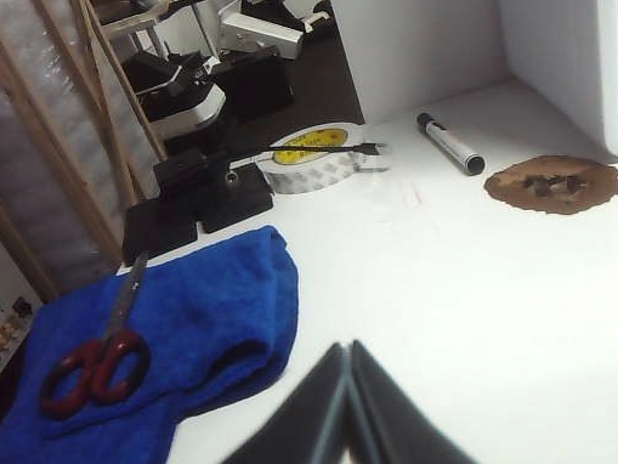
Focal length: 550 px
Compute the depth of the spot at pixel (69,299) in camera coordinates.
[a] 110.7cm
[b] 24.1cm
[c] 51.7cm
[c]

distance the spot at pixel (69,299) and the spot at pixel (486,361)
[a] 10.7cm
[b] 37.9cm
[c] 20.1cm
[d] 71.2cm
[b]

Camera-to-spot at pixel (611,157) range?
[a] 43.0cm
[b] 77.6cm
[a]

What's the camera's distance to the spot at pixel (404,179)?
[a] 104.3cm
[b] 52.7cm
[b]

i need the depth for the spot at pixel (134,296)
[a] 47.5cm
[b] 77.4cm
[a]

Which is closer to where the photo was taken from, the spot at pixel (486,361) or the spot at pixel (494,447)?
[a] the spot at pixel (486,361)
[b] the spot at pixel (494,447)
[b]

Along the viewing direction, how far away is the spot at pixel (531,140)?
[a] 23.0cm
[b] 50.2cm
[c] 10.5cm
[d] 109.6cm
[b]

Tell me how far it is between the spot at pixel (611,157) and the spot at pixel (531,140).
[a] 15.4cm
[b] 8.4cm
[b]

